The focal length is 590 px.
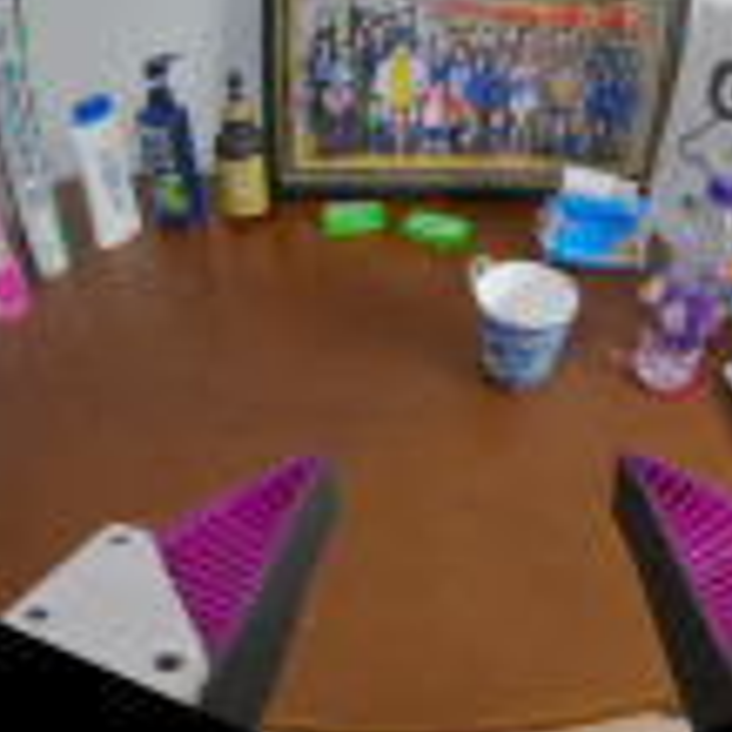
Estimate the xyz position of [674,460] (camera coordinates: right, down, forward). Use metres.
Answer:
(0.286, 0.102, 0.502)

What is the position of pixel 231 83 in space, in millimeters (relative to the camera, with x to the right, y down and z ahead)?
(-184, -343, 670)

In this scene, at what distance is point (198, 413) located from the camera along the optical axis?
22.36 inches

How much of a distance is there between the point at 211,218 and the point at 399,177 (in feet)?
0.91

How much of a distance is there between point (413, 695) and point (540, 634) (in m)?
0.11

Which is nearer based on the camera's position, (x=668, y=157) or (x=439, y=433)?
(x=439, y=433)

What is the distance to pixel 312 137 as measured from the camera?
77.9 centimetres

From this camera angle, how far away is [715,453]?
0.50 m

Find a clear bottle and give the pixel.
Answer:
[688, 285]

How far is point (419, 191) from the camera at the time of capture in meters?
0.81

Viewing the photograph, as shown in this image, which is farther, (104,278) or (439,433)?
(104,278)

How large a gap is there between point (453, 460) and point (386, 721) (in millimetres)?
249

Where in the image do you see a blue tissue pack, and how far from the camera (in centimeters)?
(594,211), 67.1 centimeters

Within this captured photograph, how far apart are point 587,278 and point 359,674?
21.16 inches

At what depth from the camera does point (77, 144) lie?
25.32 inches

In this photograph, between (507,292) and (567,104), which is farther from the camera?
(567,104)

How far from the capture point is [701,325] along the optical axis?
1.596 ft

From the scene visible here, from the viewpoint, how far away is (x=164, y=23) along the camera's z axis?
28.21 inches

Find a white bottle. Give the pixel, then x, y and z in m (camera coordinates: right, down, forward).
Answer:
(97, 171), at (-0.358, -0.226, 0.673)

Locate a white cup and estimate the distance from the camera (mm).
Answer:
(527, 325), 479 mm

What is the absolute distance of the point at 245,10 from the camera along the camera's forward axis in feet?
2.31
